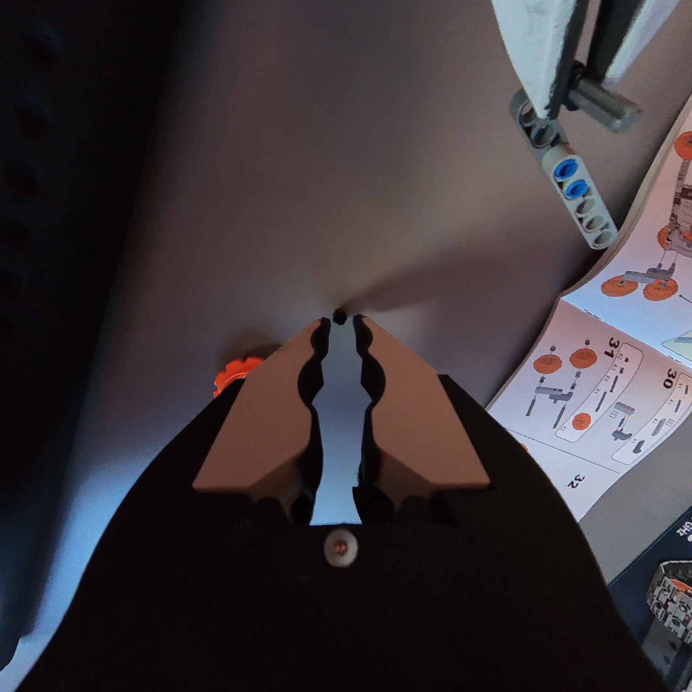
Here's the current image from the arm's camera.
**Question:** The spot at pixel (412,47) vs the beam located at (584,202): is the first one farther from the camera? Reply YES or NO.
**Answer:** YES

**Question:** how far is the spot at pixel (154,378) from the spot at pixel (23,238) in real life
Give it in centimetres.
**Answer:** That's roughly 8.1 centimetres.

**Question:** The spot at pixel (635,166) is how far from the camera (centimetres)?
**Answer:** 14.7 centimetres, roughly.

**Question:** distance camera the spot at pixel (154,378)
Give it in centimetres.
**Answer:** Looks like 16.4 centimetres.

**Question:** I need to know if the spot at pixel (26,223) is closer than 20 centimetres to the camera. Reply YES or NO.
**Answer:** YES

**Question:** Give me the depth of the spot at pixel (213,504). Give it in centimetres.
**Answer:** It's roughly 6.1 centimetres from the lens.

